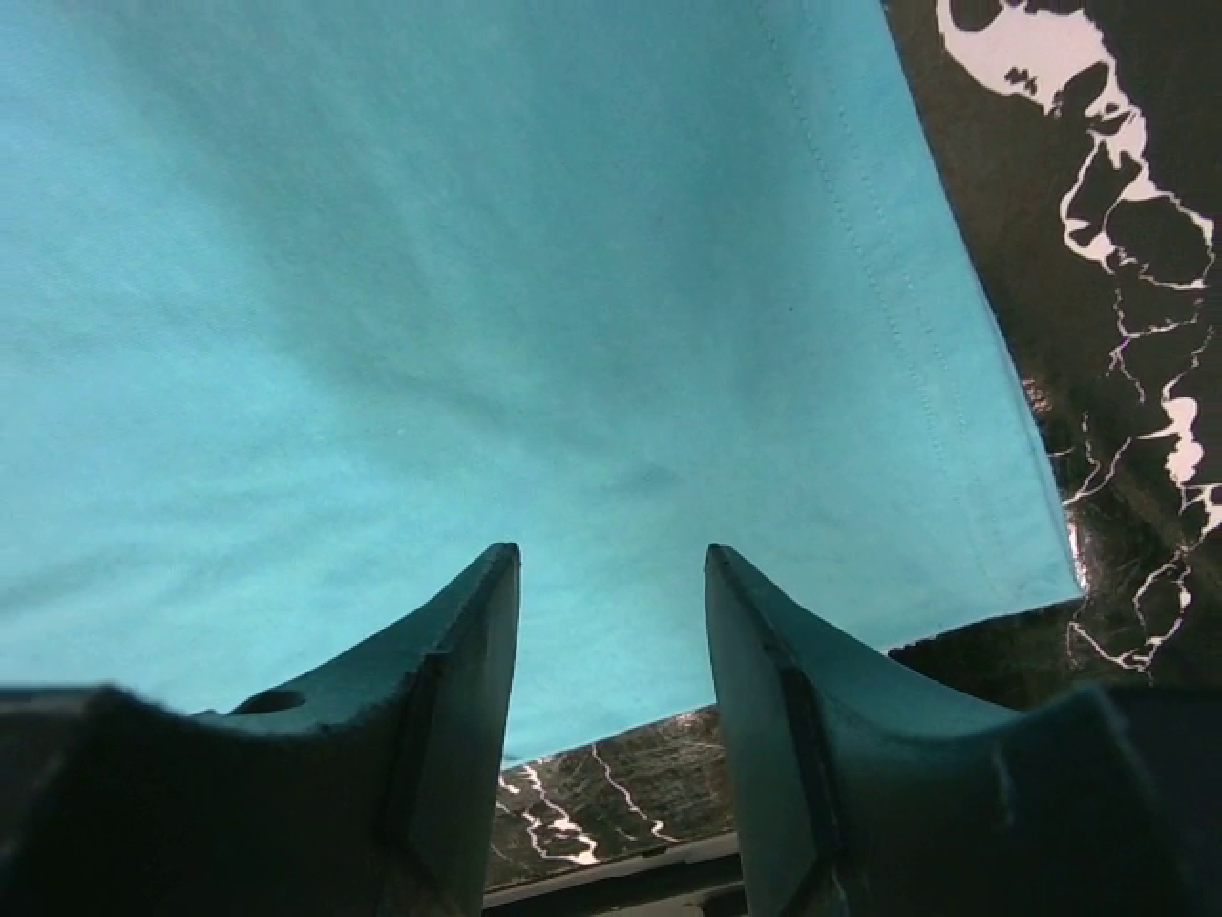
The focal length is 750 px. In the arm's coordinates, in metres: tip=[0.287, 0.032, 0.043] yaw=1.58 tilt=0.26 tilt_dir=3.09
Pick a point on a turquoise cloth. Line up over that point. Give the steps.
Turquoise cloth: at (388, 287)
Spot straight below the gripper: (608, 460)
Error right in the picture ≈ -0.044 m
Error up in the picture ≈ 0.045 m
Picture right, in the arm's axes = (cos(yaw), sin(yaw)) = (cos(1.58), sin(1.58)) = (-0.009, 1.000)
Picture up, in the arm's axes = (-sin(yaw), cos(yaw)) = (-1.000, -0.009)
Move = error right · picture right + error up · picture up = -0.044 · (-0.009, 1.000) + 0.045 · (-1.000, -0.009) = (-0.045, -0.044) m
Goal = tip + move = (0.287, 0.032) + (-0.045, -0.044) = (0.242, -0.012) m
Length of the move = √((-0.045)² + (-0.044)²) = 0.063 m
Lined up already (within 0.02 m)? 0.063 ≥ 0.02, so no
